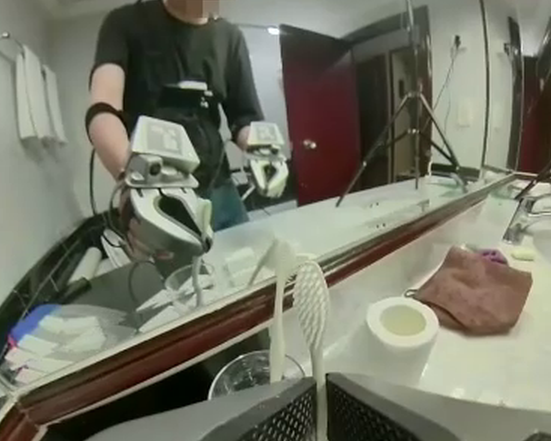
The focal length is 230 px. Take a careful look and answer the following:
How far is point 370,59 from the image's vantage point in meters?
1.731

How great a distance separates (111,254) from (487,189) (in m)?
1.379

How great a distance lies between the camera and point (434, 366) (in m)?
0.195

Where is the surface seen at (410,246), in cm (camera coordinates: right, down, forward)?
(20.1, 3.4, 29.8)

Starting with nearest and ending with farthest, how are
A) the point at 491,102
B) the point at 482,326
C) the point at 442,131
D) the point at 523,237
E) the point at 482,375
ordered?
the point at 482,375
the point at 482,326
the point at 523,237
the point at 442,131
the point at 491,102

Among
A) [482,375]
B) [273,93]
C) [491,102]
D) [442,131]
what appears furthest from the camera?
[273,93]

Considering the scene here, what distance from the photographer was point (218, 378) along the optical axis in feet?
0.510

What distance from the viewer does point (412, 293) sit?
1.055 feet

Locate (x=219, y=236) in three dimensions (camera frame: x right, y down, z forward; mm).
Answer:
(-185, 50, 757)

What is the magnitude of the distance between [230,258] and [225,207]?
0.285m

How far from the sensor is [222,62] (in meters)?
0.675

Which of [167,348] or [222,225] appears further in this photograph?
[222,225]

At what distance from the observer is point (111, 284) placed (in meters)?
0.557

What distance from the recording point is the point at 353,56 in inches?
65.74

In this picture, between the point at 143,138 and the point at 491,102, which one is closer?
the point at 143,138

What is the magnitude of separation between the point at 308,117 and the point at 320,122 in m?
0.106

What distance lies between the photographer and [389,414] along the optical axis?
0.048 metres

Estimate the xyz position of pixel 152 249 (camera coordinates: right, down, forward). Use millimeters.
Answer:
(-158, 33, 279)

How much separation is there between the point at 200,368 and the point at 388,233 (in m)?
0.269

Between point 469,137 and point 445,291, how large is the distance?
4.336ft

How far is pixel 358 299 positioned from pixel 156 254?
0.267 m

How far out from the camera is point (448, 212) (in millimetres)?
355

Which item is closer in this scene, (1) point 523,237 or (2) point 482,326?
(2) point 482,326
